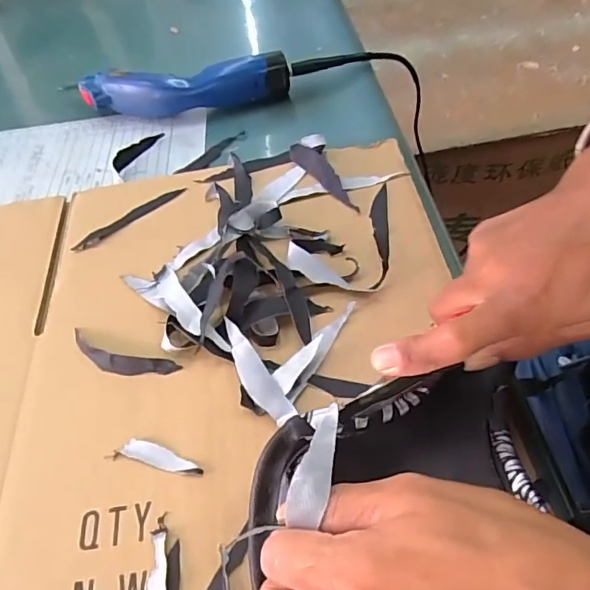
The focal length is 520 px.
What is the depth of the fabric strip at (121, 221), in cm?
42.1
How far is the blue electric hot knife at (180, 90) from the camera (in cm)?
53.8
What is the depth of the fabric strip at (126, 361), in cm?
33.9
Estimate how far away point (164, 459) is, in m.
0.295
